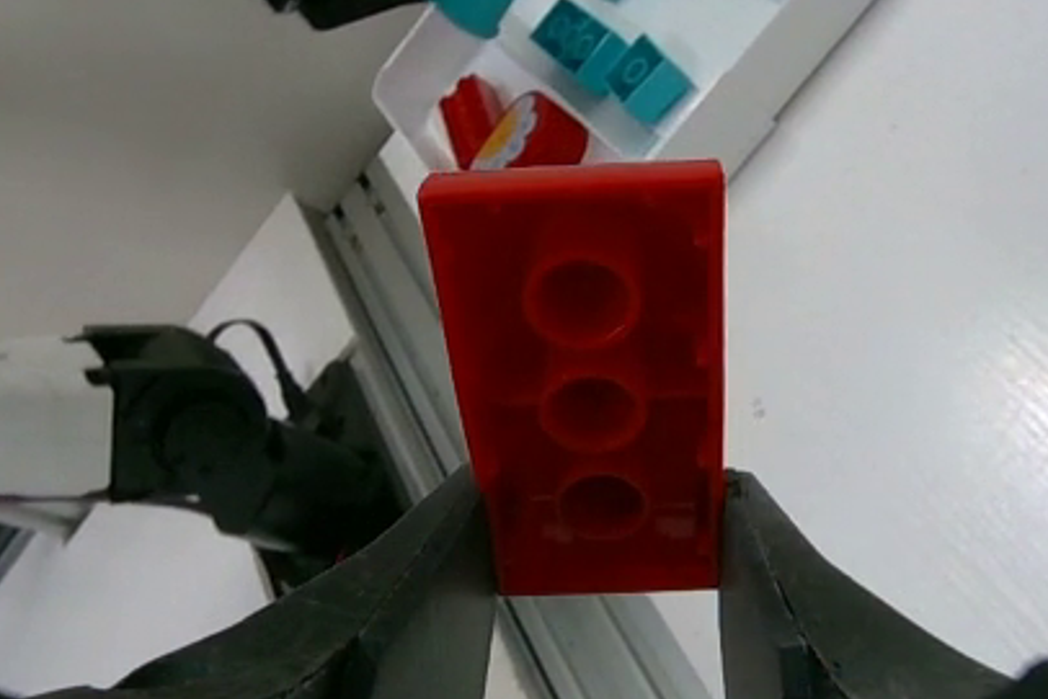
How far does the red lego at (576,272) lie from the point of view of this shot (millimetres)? 115 millimetres.
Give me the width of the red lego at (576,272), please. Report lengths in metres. 0.032 metres.
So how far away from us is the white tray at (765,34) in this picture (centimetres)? 42.2 centimetres.
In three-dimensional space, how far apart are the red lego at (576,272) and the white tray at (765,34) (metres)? 0.337 metres.
